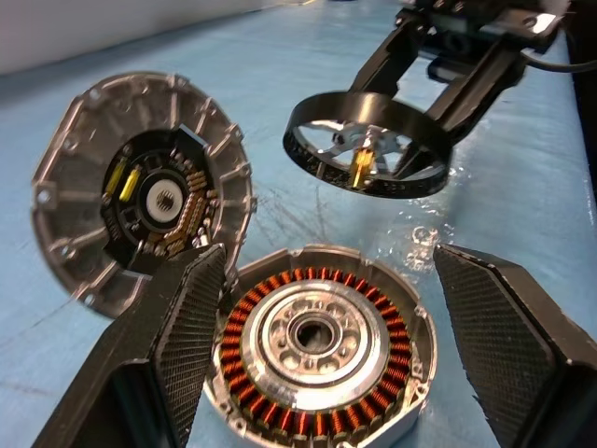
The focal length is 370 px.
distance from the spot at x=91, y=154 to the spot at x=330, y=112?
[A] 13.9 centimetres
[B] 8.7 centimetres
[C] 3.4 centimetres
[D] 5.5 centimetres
[B] 8.7 centimetres
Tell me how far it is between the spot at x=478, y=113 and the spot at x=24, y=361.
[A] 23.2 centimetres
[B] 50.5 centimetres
[A] 23.2 centimetres
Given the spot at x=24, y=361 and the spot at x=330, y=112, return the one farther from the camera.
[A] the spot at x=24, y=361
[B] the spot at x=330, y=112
[A] the spot at x=24, y=361
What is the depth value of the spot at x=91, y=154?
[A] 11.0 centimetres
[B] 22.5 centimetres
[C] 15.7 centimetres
[A] 11.0 centimetres
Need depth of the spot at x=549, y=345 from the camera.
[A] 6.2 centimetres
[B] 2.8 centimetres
[A] 6.2 centimetres
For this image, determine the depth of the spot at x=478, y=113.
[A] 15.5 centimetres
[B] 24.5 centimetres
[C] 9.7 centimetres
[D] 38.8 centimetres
[A] 15.5 centimetres
